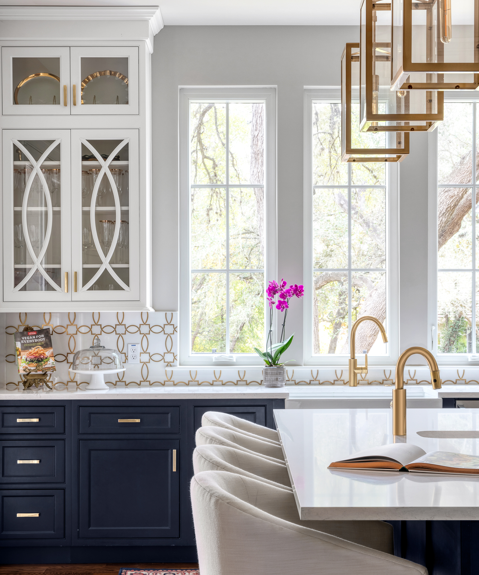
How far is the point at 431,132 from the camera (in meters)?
3.96

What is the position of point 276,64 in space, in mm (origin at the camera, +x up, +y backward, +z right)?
(1350, -3925, 222)

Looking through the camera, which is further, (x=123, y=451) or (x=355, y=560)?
(x=123, y=451)

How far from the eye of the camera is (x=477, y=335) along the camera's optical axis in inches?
155

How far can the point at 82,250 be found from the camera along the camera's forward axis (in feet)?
12.0

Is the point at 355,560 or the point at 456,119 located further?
the point at 456,119

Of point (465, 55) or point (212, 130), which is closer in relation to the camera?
point (465, 55)

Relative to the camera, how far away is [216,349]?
398cm

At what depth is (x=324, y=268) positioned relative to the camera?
398 centimetres

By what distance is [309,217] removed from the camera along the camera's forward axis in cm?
396

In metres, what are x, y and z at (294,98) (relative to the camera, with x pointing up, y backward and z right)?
(1.15, -3.93, 0.33)

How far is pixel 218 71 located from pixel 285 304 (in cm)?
148

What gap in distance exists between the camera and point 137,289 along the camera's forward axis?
3.63m

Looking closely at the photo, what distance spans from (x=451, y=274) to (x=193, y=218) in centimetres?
162

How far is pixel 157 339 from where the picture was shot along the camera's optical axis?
12.7 ft

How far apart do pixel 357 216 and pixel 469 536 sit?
9.01 ft

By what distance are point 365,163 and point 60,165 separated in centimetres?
177

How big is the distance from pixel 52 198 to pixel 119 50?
0.91m

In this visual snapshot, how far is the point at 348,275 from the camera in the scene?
13.1 ft

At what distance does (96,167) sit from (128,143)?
22cm

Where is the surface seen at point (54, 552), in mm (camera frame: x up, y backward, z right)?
(-1409, -3481, -987)
